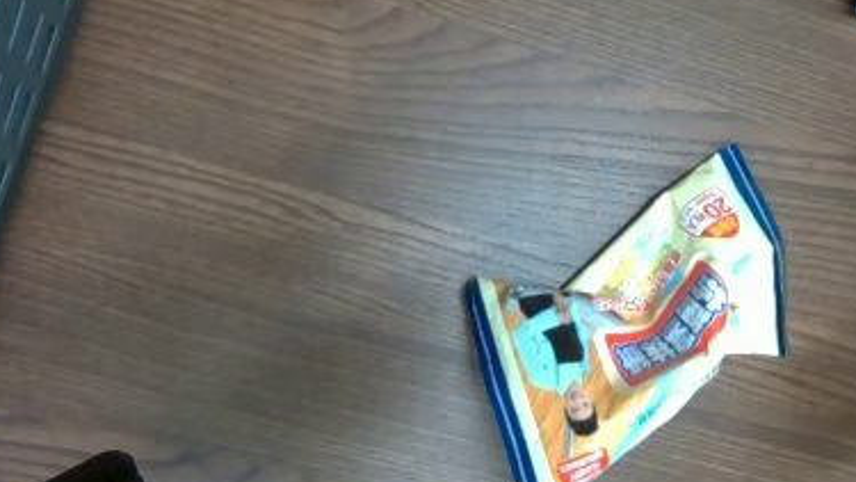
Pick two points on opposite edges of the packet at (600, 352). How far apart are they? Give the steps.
Actual span ≈ 19.7 cm
Endpoints: (494, 409), (784, 255)
Span in the image = √((784 − 494)² + (409 − 255)²) = 328 px
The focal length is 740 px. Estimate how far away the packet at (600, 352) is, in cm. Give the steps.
Depth = focal length × actual span / span in the image = 740 × 19.7 / 328 = 44.4 cm
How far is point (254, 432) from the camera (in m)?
0.429
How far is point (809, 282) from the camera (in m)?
0.491
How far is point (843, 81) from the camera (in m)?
0.500
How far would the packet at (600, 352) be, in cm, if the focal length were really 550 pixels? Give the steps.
Depth = focal length × actual span / span in the image = 550 × 19.7 / 328 = 33.0 cm
